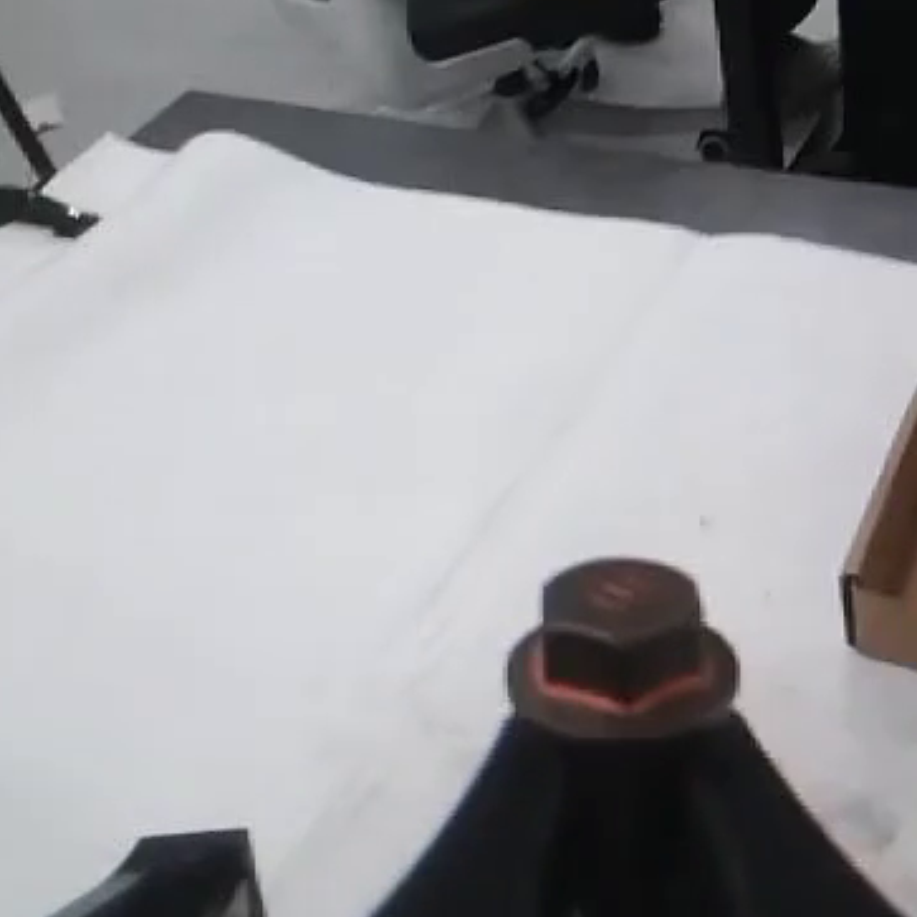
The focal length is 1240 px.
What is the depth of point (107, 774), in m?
0.44
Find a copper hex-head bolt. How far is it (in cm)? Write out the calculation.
Pixel: (622, 660)
Edges: (519, 647), (728, 647)
Size in pixels = 728 - 519 = 209 px
Actual size ≈ 1.9 cm
Depth = focal length * actual size / size in pixels = 1240 * 1.9 / 209 = 11.3 cm
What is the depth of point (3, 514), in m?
0.55
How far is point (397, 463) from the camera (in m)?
0.53
